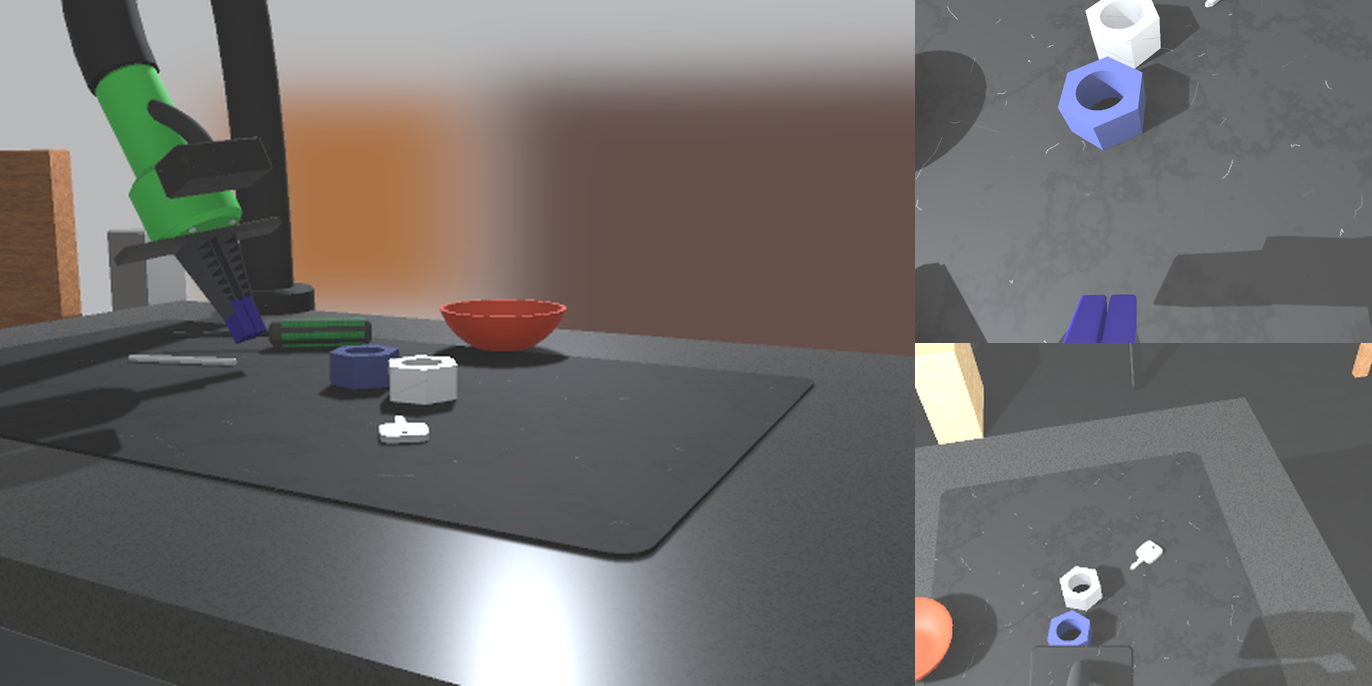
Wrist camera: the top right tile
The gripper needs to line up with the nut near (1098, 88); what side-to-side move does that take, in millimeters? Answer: 12 to the left
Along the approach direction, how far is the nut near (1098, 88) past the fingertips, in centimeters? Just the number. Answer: 6.6
